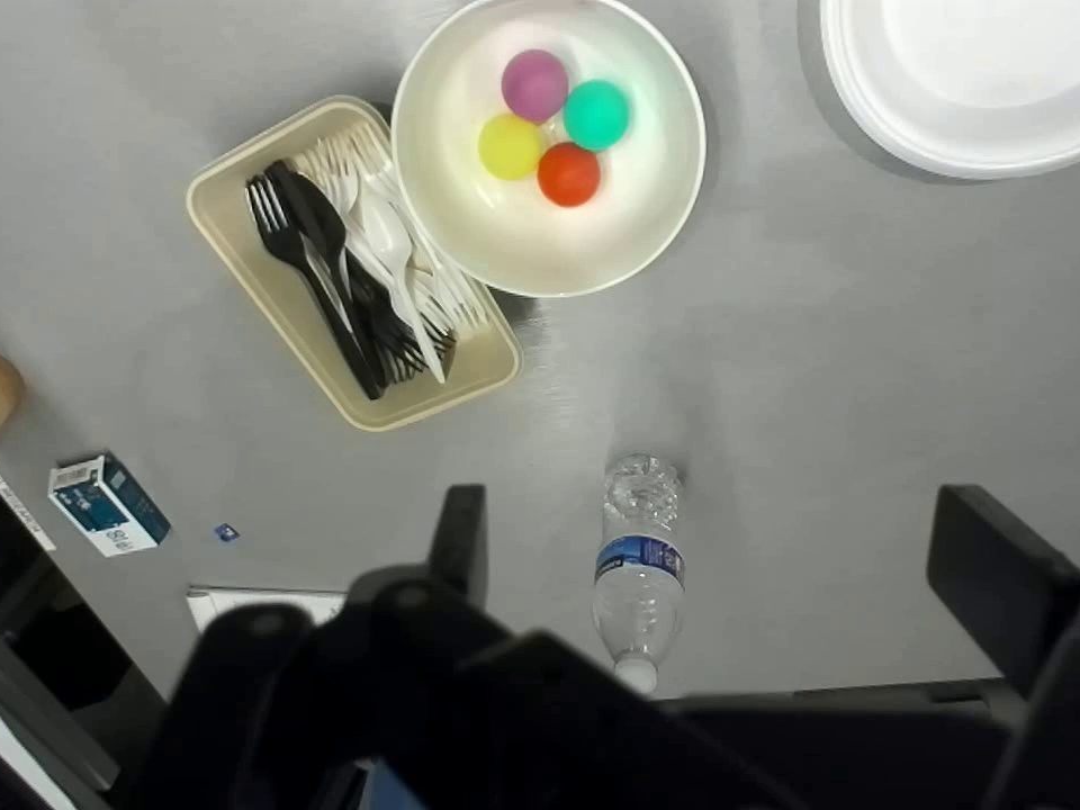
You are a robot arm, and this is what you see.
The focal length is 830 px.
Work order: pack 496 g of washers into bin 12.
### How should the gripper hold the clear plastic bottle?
Gently, so it isn't crushed

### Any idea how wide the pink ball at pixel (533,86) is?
3.9 centimetres.

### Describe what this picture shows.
A gray table seen from above holds a bowl of colored balls, a beige container of plastic cutlery, a clear bottle, a small box and white plates, with dark gripper parts at the bottom.

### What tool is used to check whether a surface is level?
A spirit level

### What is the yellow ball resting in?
A white bowl

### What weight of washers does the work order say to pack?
The work order says to pack 496 g of washers.

